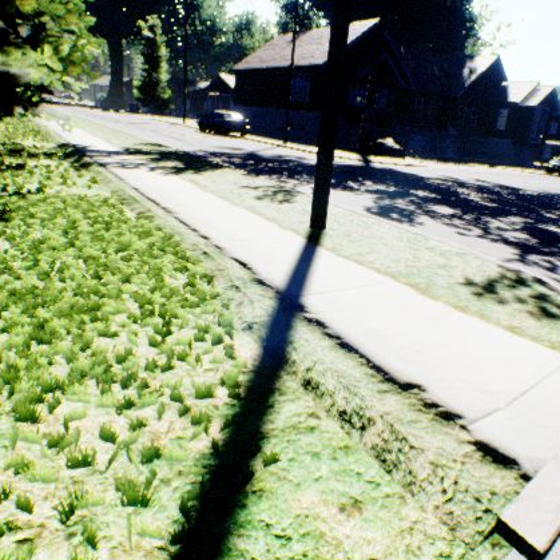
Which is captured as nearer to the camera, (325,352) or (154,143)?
(325,352)

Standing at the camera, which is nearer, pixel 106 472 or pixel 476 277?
pixel 106 472

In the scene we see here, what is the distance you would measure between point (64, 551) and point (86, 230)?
3954mm

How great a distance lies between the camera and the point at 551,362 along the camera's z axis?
8.95ft

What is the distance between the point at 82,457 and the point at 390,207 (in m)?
7.85

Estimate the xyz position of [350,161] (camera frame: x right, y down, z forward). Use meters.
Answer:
(3.56, -5.90, 20.49)

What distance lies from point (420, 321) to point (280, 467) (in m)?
1.75

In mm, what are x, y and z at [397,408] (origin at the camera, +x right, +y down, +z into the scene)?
(625, 666, 2215)

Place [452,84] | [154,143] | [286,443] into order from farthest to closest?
[452,84] > [154,143] > [286,443]

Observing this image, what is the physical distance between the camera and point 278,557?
1.55 meters

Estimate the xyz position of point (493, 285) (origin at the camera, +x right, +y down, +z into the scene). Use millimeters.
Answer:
(2210, 51, 4162)

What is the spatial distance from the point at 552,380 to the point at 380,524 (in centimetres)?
160

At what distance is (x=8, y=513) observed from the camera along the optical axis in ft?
5.61

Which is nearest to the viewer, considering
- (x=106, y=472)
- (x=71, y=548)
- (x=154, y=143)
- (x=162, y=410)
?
(x=71, y=548)

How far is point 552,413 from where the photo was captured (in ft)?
7.29

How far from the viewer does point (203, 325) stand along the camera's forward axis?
10.4 ft

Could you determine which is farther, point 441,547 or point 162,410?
point 162,410

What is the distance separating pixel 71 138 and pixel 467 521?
53.2 feet

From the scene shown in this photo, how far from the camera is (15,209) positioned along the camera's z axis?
5.64 metres

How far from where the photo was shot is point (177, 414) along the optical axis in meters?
2.24

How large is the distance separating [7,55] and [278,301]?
4.92 metres

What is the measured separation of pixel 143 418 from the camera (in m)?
2.21

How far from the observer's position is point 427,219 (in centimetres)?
784
